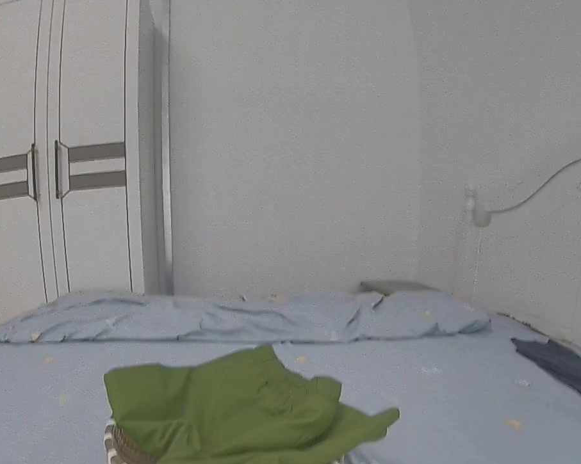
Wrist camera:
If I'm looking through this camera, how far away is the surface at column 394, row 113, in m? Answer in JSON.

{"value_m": 2.166}

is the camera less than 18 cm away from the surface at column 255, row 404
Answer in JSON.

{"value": false}

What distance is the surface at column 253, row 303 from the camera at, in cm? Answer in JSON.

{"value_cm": 113.6}

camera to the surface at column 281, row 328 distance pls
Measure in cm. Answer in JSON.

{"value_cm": 89.0}

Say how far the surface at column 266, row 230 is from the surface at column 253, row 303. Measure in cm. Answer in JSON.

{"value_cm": 85.6}

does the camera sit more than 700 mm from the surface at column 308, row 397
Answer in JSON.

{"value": false}

